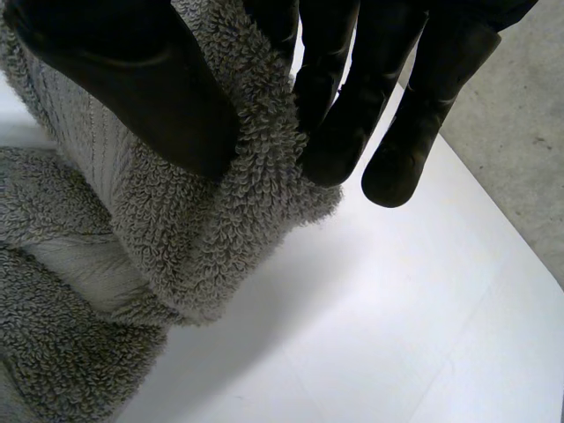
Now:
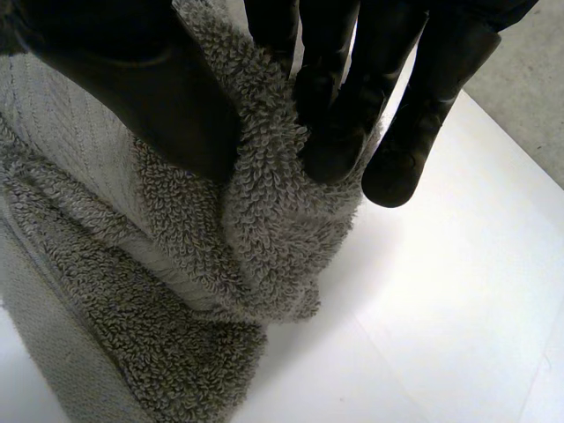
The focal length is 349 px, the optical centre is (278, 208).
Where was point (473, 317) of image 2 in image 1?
[387, 321]
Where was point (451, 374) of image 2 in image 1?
[356, 372]
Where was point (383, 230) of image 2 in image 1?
[311, 237]
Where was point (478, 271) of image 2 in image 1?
[400, 280]
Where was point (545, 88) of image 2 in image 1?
[488, 113]
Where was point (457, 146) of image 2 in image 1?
hidden
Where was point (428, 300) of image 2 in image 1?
[345, 304]
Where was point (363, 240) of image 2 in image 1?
[289, 245]
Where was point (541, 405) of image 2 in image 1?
[437, 401]
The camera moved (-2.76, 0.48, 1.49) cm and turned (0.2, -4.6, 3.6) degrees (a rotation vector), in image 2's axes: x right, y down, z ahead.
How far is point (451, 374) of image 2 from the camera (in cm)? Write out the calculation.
Same point in image 1: (356, 372)
Lens distortion: small
With the camera's turn undone = (356, 372) rotated by (-0.2, 4.6, -3.6) degrees = (397, 371)
Parallax in x = 397 - 451 = -54 px
Pixels from centre = 397 - 278 = 119 px
Depth = (focal length × move right - pixels from centre × move ahead) / parallax = (349 × (-2.76) - 119 × 1.49) / (-54) = (-963.24 - 177.31) / (-54) = -1140.55 / (-54) = 21.1 cm
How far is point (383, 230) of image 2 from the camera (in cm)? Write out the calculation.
Same point in image 1: (311, 237)
Lens distortion: small
With the camera's turn undone = (311, 237) rotated by (-0.2, 4.6, -3.6) degrees = (341, 236)
Parallax in x = 341 - 383 = -42 px
Pixels from centre = 341 - 278 = 63 px
Depth = (focal length × move right - pixels from centre × move ahead) / parallax = (349 × (-2.76) - 63 × 1.49) / (-42) = (-963.24 - 93.87) / (-42) = -1057.11 / (-42) = 25.2 cm
